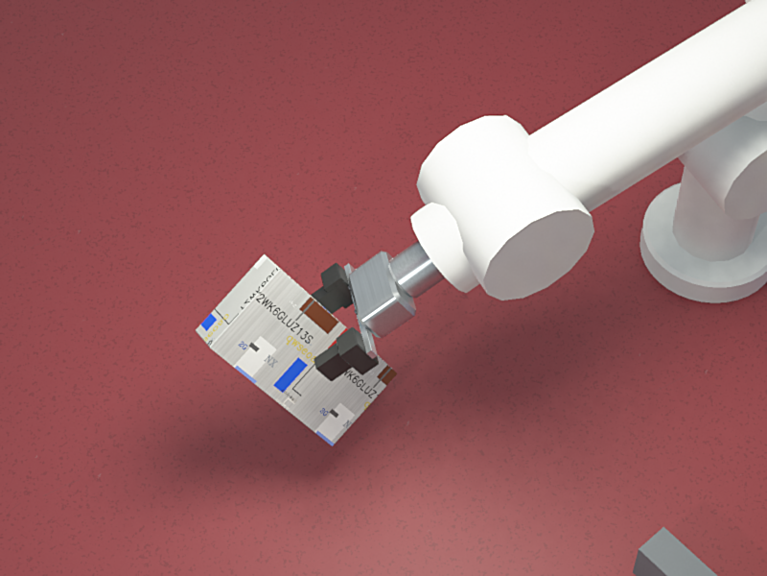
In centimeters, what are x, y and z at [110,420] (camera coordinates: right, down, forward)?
(-27.0, 13.1, 150.0)

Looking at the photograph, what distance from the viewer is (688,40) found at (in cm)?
133.5

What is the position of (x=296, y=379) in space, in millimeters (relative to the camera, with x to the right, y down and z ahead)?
(-78, 82, 1361)

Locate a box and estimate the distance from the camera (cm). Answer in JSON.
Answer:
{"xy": [287, 349], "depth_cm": 134.4}

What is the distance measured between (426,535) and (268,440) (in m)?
0.185

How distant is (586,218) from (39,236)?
0.653 m

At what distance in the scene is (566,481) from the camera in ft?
4.751

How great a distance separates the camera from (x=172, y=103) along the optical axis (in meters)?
1.745

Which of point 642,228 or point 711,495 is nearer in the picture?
point 711,495

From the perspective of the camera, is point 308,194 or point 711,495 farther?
point 308,194

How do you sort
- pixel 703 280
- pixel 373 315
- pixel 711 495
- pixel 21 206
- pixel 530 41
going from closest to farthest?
pixel 373 315
pixel 711 495
pixel 703 280
pixel 21 206
pixel 530 41

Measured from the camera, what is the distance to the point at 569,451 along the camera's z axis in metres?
1.467

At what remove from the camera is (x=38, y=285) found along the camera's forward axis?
1.598 meters

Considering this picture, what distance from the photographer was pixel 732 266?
1548 mm

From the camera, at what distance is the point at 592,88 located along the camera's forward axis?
5.717 ft

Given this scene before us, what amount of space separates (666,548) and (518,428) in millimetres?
203

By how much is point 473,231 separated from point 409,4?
25.21 inches

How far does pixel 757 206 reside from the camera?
1456mm
